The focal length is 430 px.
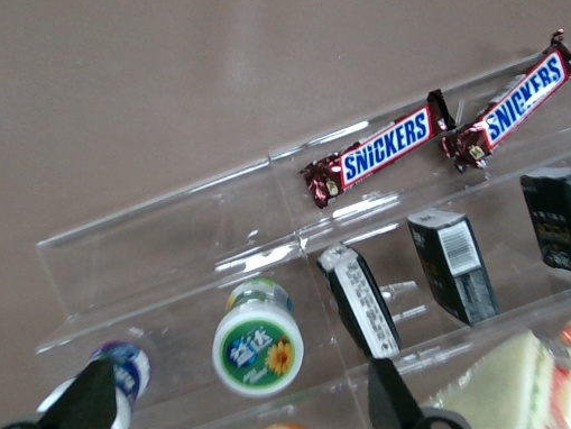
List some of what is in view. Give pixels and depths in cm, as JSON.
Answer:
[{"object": "black box", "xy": [360, 299], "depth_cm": 28.9}]

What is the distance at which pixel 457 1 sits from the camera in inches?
16.14

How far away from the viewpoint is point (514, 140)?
1.358 ft

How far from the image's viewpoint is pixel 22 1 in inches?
15.64

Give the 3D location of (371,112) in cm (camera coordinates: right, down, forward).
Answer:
(8.2, -9.7, 41.6)

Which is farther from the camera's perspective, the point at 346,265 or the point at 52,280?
the point at 52,280

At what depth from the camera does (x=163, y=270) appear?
0.422 metres

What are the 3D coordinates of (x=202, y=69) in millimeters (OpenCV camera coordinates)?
(-79, -138, 408)

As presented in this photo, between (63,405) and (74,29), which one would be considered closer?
(63,405)

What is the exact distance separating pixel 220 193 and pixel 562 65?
322mm

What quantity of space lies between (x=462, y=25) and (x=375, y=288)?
28.1cm

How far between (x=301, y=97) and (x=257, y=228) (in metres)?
0.133

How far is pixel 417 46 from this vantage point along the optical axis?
41.2 centimetres

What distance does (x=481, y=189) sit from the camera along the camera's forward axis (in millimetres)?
416

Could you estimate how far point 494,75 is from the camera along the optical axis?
1.364 ft

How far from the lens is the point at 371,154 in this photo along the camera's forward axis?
371 millimetres

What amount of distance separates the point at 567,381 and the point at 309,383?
228mm

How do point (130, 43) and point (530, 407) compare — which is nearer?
point (530, 407)
